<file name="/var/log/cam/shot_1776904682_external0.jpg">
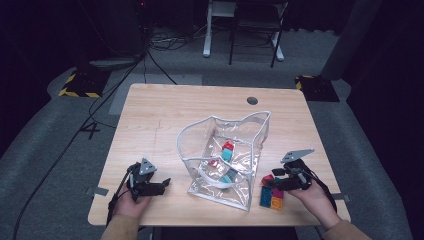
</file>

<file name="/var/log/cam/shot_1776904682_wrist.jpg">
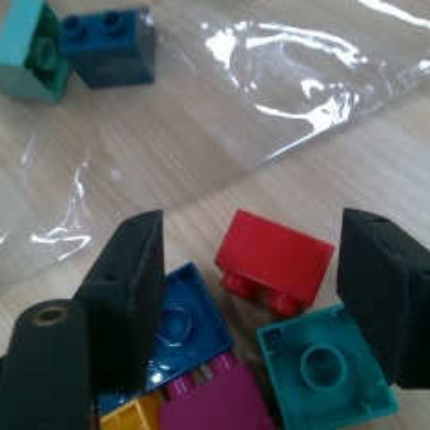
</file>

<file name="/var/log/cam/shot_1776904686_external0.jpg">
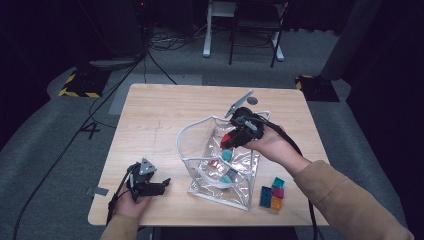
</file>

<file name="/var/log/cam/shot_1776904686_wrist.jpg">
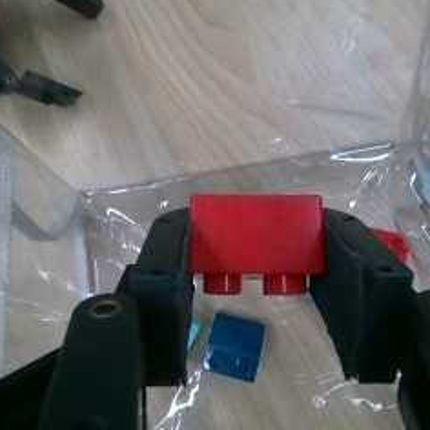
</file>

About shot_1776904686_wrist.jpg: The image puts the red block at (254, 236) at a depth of 9.5 cm.
